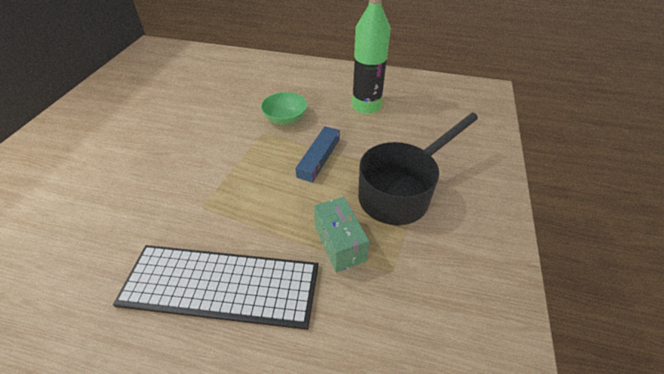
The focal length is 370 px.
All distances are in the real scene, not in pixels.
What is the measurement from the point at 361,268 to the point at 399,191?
225mm

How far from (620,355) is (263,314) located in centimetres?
149.6

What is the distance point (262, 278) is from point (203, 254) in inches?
5.31

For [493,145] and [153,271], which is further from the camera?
[493,145]

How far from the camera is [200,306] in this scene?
2.160 ft

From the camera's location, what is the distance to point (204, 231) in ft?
2.583

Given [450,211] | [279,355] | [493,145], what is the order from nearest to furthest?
[279,355] < [450,211] < [493,145]

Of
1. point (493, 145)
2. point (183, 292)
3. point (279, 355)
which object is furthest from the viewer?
point (493, 145)

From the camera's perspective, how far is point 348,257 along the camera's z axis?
0.695 metres

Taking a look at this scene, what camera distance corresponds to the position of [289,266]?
0.710 metres

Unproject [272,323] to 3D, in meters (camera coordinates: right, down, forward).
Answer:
(-0.104, 0.237, 0.639)

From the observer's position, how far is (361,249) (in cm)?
69.2

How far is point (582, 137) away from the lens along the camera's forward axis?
2277 millimetres

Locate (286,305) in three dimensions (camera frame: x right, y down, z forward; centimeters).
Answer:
(-8.2, 21.3, 66.0)

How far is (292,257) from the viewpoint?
0.743m

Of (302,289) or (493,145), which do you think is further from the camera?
(493,145)

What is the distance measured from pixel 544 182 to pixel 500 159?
51.38 inches

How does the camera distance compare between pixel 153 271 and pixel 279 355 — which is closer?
pixel 279 355

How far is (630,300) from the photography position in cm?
155.1

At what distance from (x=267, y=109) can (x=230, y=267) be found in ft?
1.679

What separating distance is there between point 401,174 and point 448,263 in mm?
252

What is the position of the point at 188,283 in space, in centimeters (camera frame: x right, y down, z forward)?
(-27.0, 18.1, 68.9)

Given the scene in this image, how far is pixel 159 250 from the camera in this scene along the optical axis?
28.90 inches
